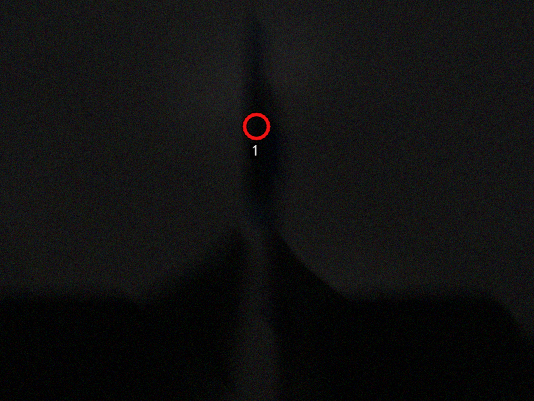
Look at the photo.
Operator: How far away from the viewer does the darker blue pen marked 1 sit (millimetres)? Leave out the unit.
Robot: 184
